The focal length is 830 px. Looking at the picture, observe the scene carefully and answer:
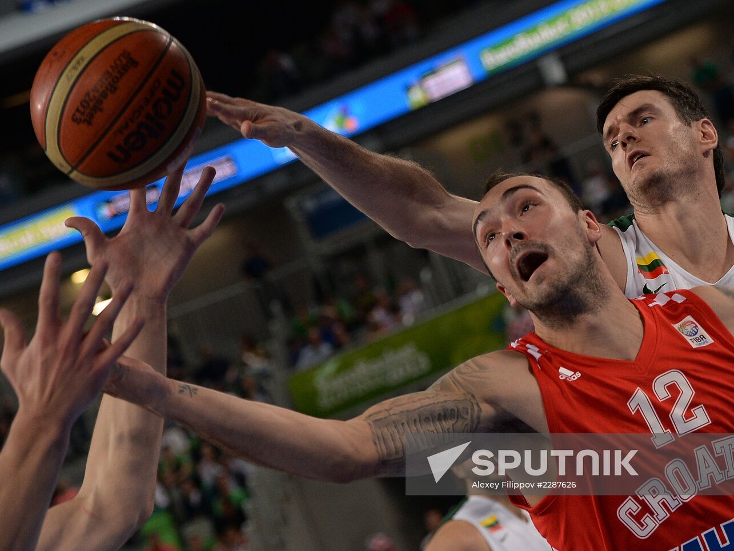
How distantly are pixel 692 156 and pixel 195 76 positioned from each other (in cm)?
203

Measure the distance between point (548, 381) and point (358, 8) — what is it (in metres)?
19.2

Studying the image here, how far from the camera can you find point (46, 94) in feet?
10.6

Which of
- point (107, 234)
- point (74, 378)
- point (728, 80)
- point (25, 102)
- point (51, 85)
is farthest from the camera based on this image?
point (25, 102)

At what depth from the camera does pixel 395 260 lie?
15932 mm

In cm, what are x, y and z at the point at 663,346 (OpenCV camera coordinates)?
(96, 23, 266)

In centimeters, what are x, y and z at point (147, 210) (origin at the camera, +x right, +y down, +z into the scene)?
(-73, -22, 278)

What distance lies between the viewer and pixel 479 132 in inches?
799

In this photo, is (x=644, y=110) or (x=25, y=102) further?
(x=25, y=102)

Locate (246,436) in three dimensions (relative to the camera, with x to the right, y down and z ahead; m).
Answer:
(-0.31, 0.42, 2.14)

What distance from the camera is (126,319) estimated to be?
2.68 m

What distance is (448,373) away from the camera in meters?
2.74

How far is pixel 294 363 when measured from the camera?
12256 millimetres

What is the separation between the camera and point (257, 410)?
7.25ft

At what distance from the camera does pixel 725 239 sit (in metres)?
3.38

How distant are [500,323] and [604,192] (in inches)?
161

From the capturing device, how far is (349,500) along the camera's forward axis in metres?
10.9

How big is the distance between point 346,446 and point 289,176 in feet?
55.8

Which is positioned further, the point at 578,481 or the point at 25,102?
the point at 25,102

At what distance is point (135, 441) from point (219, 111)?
1.26 metres

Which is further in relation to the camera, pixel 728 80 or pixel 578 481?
pixel 728 80

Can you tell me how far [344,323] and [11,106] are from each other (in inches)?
550

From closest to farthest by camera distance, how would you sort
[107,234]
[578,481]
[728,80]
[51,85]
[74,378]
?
[74,378] → [578,481] → [51,85] → [728,80] → [107,234]
